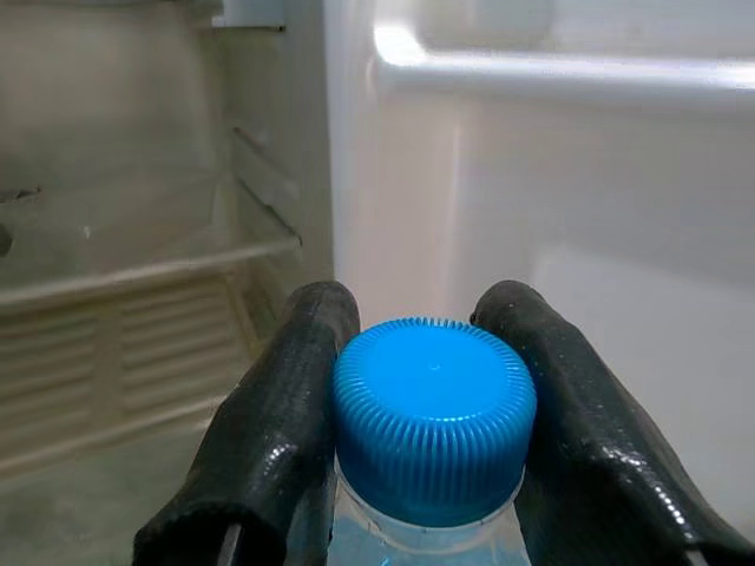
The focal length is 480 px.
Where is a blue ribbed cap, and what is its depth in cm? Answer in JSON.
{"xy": [433, 394], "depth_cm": 6.5}
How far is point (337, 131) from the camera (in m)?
0.181
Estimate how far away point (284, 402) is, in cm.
6.1
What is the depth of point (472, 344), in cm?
7.5
